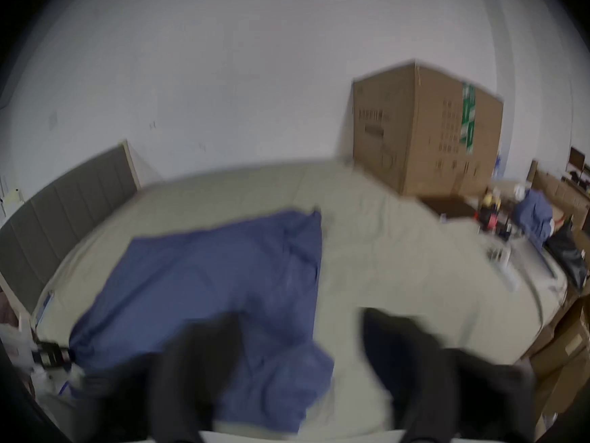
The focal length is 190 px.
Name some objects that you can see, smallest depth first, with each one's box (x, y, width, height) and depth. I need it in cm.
- blue cloth: [70, 211, 263, 221], 38.6 cm
- large cardboard box: [353, 63, 150, 133], 50.2 cm

